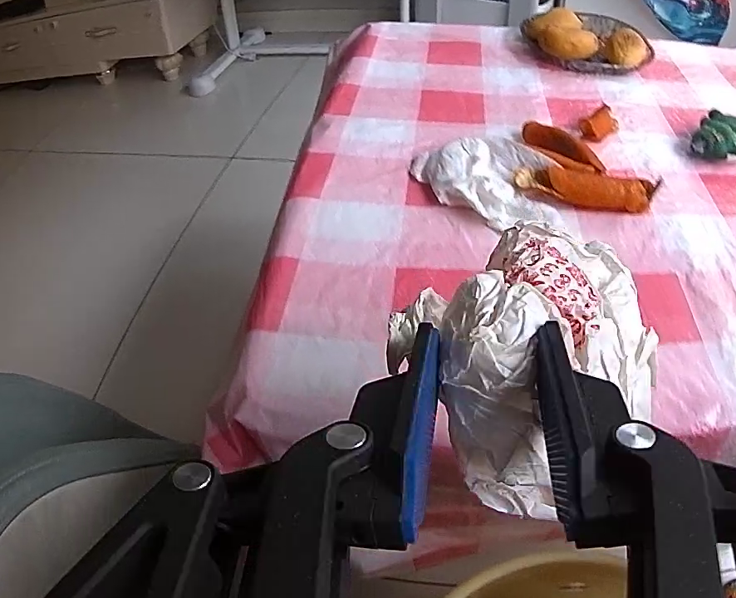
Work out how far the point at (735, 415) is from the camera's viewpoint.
Approximately 20.4 centimeters.
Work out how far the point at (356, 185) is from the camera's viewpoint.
Approximately 34.7 centimeters.
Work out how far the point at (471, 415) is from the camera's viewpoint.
Approximately 12.3 centimeters.
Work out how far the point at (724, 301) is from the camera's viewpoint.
Approximately 25.1 centimeters.
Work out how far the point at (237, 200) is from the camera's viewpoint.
Approximately 105.4 centimeters.
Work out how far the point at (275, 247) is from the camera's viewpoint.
Approximately 31.3 centimeters.
